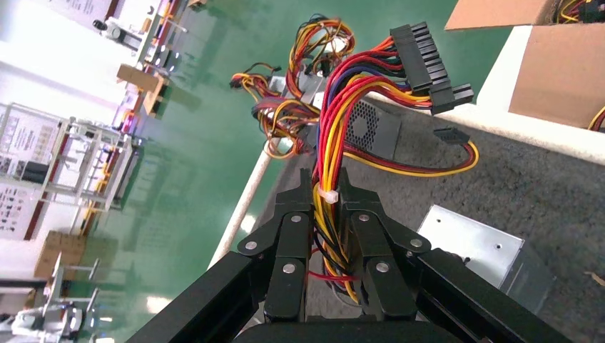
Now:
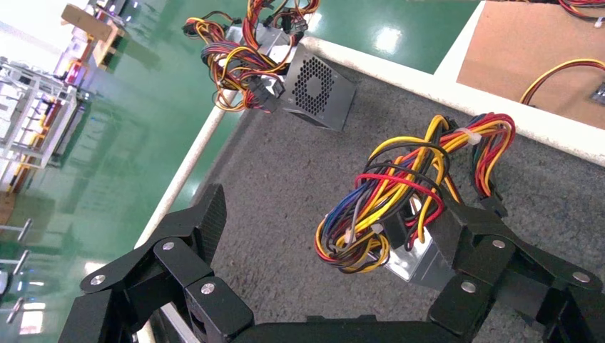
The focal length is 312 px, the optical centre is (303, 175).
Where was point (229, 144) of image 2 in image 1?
[278, 184]
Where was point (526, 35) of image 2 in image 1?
[585, 56]
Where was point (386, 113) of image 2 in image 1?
[436, 144]
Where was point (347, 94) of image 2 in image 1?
[392, 128]
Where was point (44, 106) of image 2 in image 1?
[105, 155]
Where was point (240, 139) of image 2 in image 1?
[289, 179]
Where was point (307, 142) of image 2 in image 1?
[356, 178]
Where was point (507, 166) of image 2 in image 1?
[583, 194]
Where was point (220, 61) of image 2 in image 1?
[269, 114]
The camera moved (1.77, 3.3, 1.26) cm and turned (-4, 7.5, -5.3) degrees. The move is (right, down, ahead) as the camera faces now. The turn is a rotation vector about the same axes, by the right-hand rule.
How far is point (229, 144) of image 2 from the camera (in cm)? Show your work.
Same point in image 1: (278, 184)
Lens distortion: small
With the camera's turn undone = (278, 184) rotated by (4, -7.5, 5.3) degrees = (237, 158)
Shift in y = 158 - 144 = 14 px
Pixels from centre = 158 - 175 = -17 px
Depth = (focal length * move down - pixels from centre * move ahead) / shift = (312 * 3.3 - (-17) * 1.26) / 14 = (1029.6 - (-21.42)) / 14 = 1051.02 / 14 = 75.1 cm
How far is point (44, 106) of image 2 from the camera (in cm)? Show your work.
Same point in image 1: (105, 155)
Lens distortion: small
With the camera's turn undone = (105, 155) rotated by (4, -7.5, 5.3) degrees = (44, 108)
Shift in y = 108 - 106 = 2 px, too small to triangulate
Estimated depth ≈ 584.8 cm
